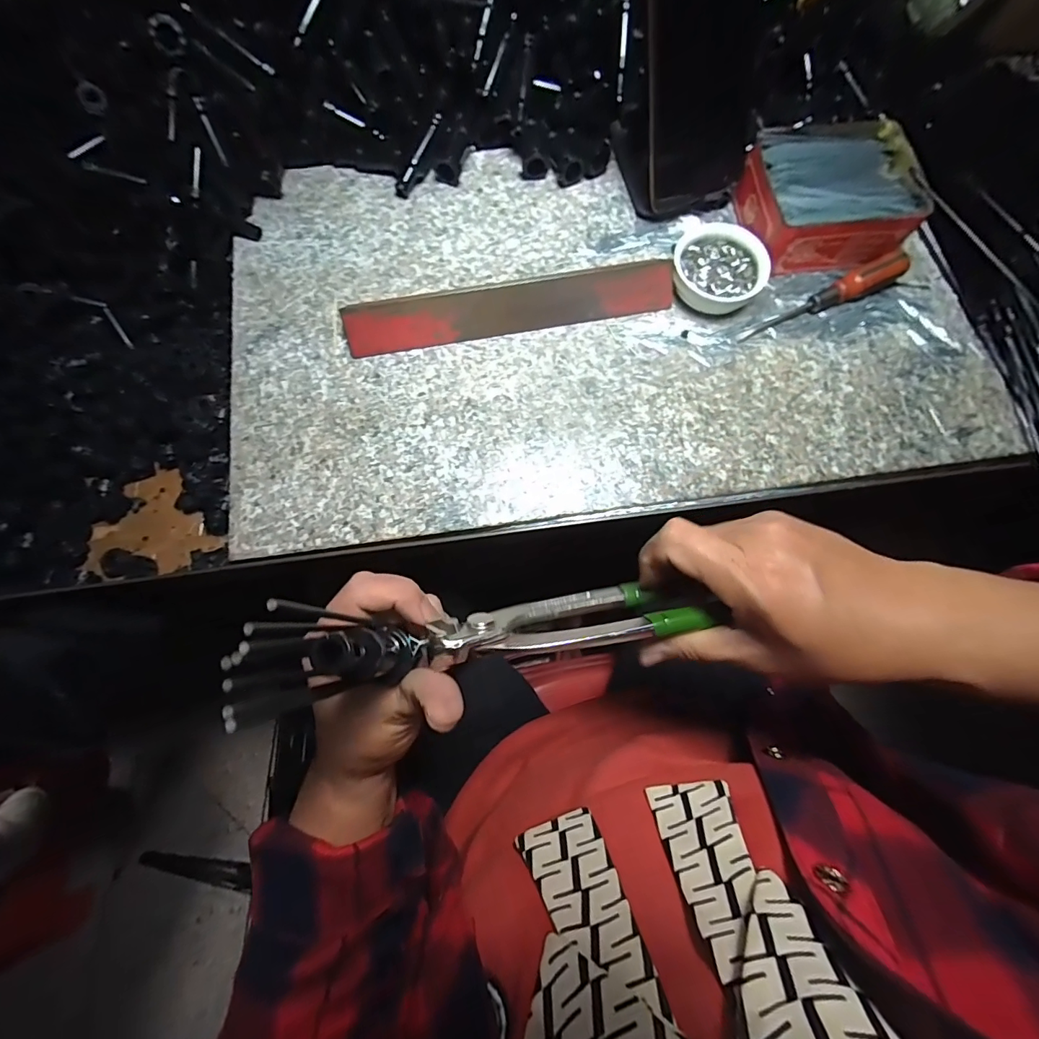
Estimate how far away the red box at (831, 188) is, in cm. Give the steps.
Edges: (733, 200), (931, 200)
True span ≈ 16.1 cm
Span in the image = 931 - 733 = 198 px
Focal length ≈ 470 px
Depth = focal length * true span / span in the image = 470 * 16.1 / 198 = 38.2 cm
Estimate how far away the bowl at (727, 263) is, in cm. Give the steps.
Edges: (672, 268), (771, 268)
True span ≈ 7.9 cm
Span in the image = 771 - 672 = 99 px
Depth = focal length * true span / span in the image = 470 * 7.9 / 99 = 37.5 cm
